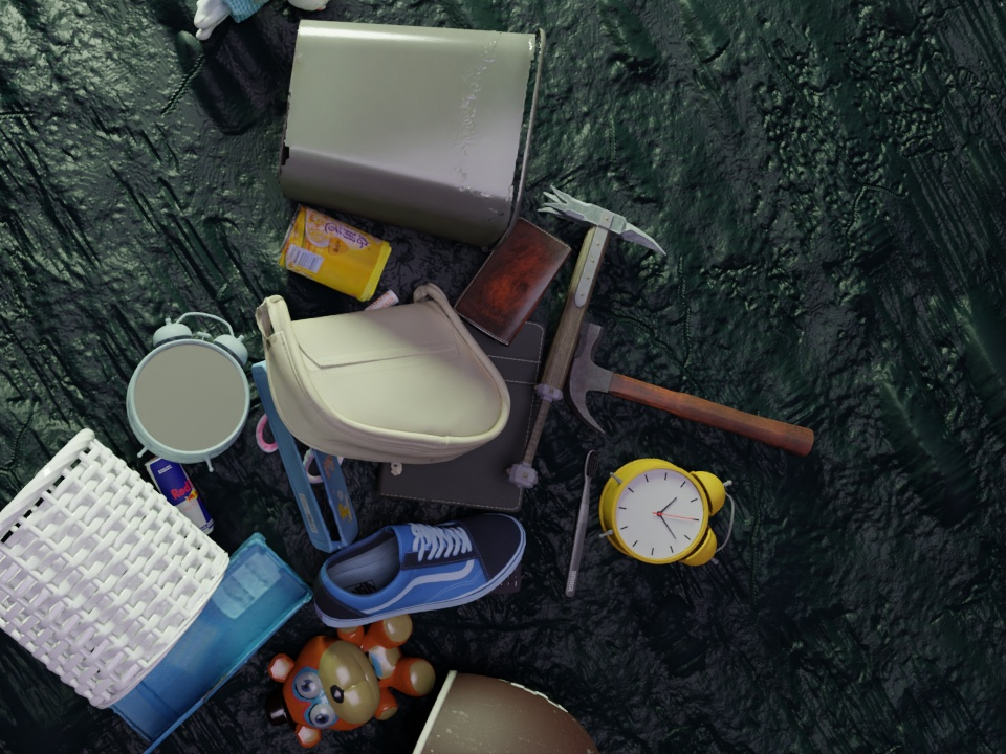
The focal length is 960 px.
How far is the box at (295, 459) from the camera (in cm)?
98.2
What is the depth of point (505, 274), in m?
0.993
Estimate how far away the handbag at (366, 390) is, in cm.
95.5
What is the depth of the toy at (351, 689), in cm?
100.3
